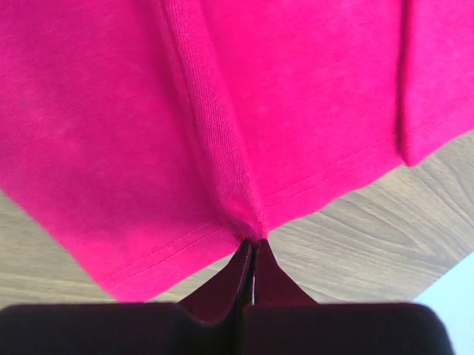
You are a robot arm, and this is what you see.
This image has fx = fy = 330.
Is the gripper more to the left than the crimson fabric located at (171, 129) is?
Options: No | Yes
No
